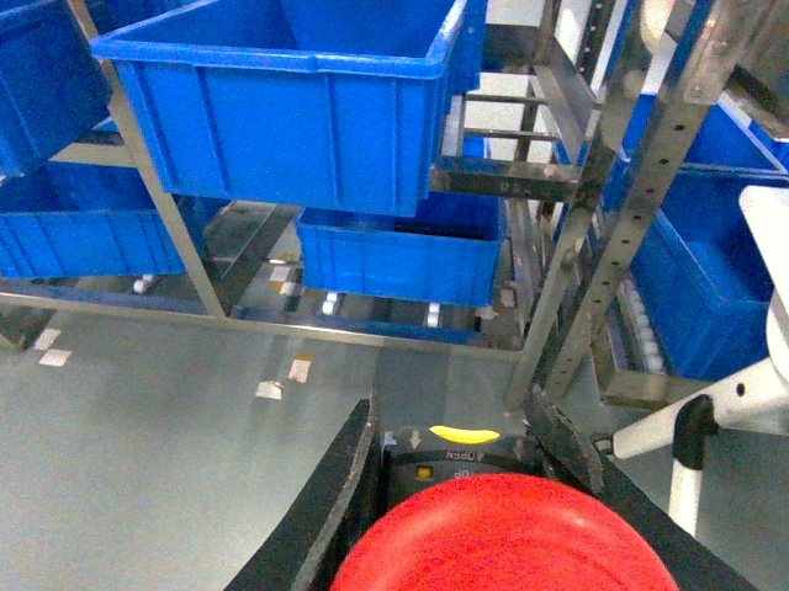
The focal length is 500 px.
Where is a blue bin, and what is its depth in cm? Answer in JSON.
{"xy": [437, 255], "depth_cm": 100.0}
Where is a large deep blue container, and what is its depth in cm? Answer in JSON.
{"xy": [699, 273], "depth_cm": 78.4}
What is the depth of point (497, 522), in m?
0.063
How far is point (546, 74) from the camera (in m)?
1.115
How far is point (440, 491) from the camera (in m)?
0.069
